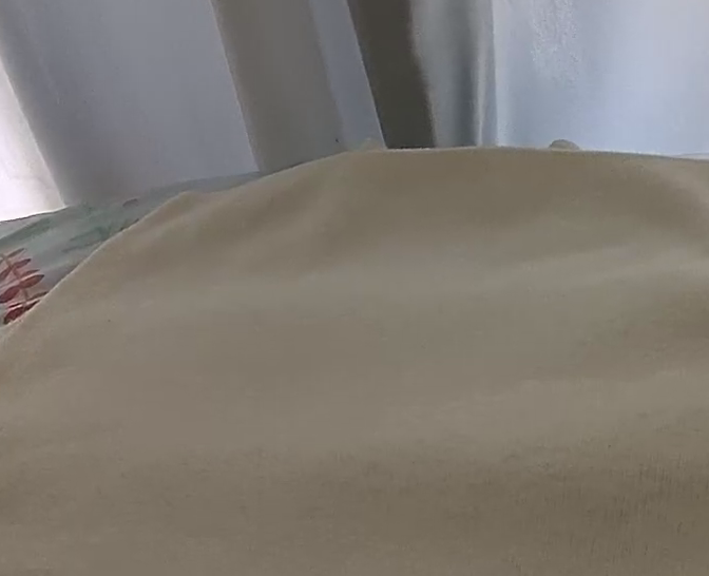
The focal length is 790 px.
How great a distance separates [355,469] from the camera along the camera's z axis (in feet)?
0.689

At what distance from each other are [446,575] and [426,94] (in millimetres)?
336

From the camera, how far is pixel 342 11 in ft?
1.443

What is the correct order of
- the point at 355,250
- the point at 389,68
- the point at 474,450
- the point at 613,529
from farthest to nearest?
the point at 389,68, the point at 355,250, the point at 474,450, the point at 613,529

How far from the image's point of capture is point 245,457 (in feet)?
0.748

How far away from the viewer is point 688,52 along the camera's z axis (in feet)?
1.284

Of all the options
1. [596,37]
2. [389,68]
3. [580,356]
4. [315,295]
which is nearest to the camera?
[580,356]

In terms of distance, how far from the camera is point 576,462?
19.0 centimetres

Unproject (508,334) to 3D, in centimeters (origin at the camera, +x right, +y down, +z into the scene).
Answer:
(4.9, 1.5, 24.8)

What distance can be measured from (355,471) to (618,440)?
0.234 feet

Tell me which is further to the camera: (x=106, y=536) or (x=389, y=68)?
(x=389, y=68)

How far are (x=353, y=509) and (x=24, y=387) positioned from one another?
0.570 feet

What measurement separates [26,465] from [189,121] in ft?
1.001

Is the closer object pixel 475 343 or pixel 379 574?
pixel 379 574

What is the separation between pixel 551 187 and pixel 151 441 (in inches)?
8.05

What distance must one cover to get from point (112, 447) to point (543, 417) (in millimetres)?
141

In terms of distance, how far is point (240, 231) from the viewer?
0.374 meters

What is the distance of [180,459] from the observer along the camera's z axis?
0.773 ft

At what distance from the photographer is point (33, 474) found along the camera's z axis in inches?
9.88

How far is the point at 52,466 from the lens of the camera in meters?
0.252

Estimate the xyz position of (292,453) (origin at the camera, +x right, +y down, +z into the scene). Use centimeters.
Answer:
(-1.8, 4.7, 22.3)

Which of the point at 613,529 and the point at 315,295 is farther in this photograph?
the point at 315,295

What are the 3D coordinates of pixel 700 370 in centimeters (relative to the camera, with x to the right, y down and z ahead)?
(9.8, 2.2, 20.8)
